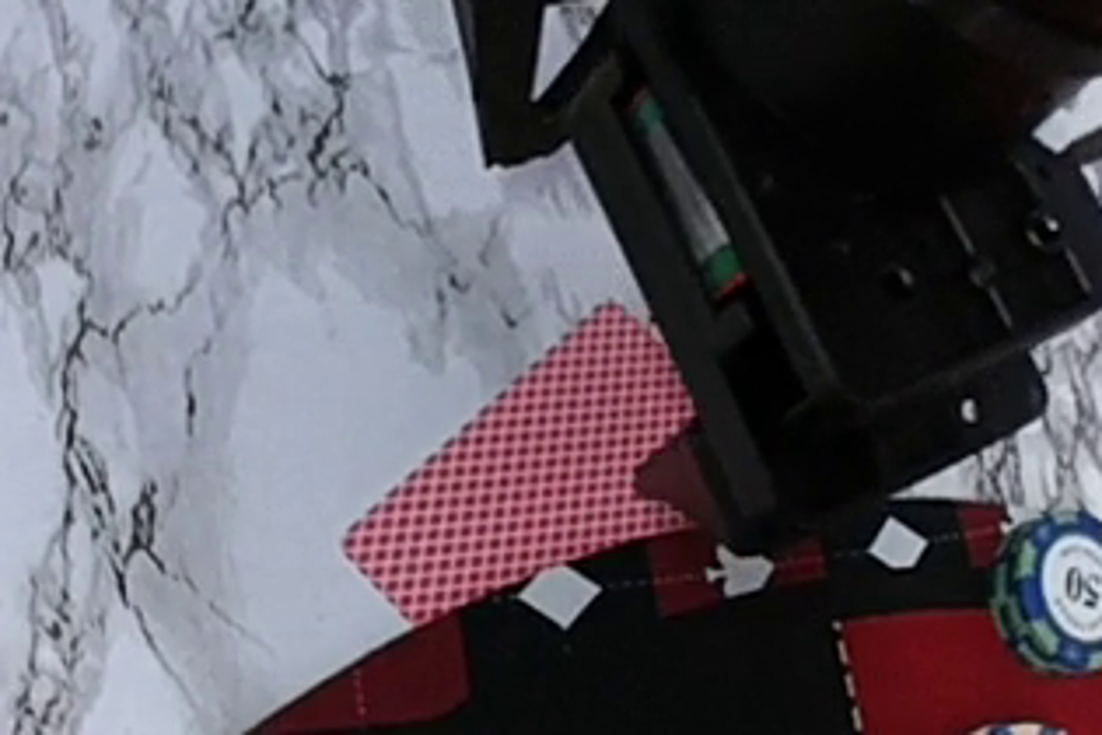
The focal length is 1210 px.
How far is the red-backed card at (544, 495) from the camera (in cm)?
25.0
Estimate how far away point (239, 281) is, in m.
0.253
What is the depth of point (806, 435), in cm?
15.3
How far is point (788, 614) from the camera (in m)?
0.245
